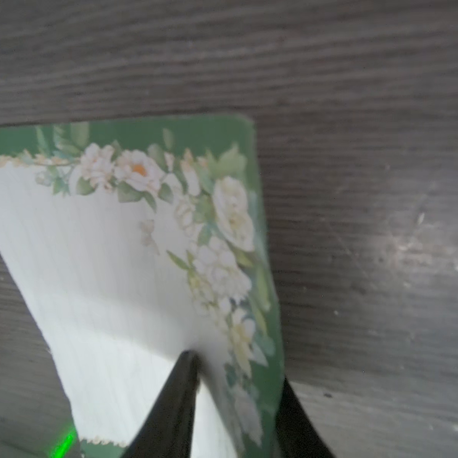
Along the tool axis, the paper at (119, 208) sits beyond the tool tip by 0.6cm.
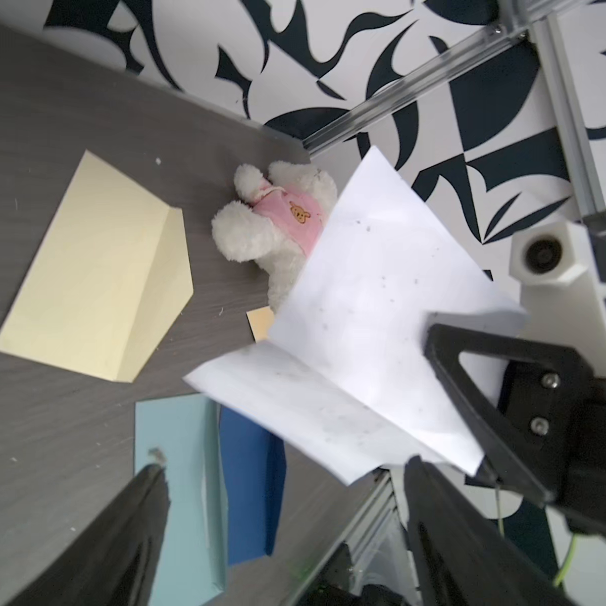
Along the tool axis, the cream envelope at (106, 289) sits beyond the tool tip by 27.8cm.
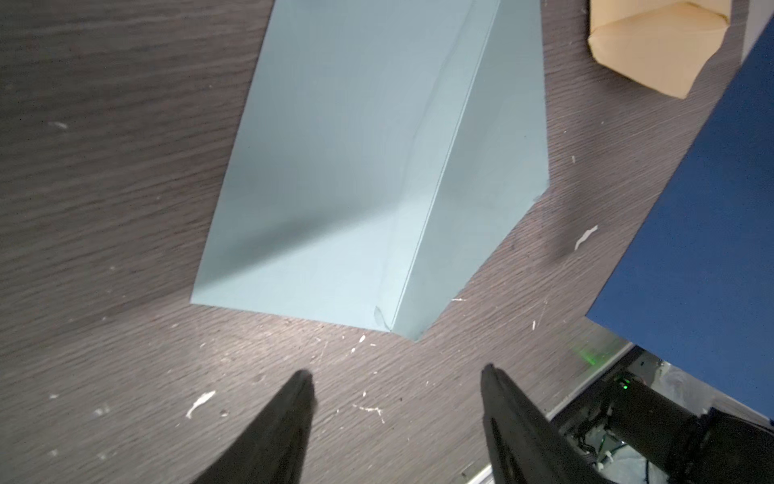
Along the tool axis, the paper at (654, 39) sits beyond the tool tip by 18.8cm.
